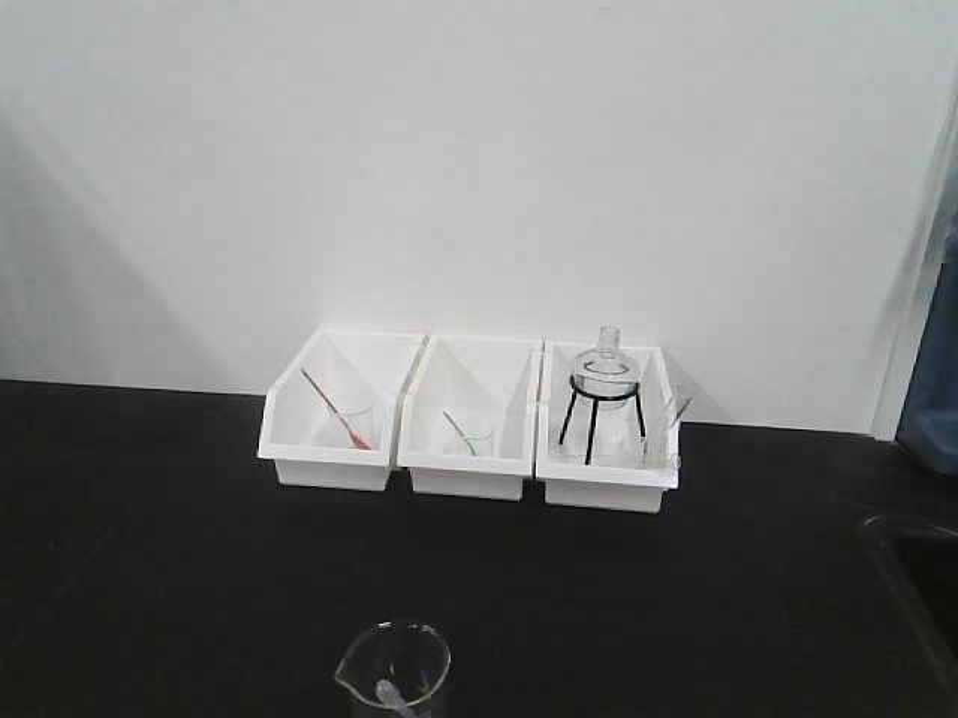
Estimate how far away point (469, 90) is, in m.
0.881
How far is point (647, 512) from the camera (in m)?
0.835
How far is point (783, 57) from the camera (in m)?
0.828
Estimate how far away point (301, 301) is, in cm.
102.4
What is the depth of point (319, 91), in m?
0.904
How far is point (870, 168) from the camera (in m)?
0.863
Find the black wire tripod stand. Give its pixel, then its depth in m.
(635, 388), 0.976 m
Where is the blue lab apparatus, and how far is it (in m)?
(928, 427), 0.924 m
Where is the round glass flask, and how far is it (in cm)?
(605, 380), 88.1 cm
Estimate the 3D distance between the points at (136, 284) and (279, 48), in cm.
39.8
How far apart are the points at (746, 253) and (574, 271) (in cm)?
21.5
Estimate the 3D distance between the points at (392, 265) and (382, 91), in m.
0.218
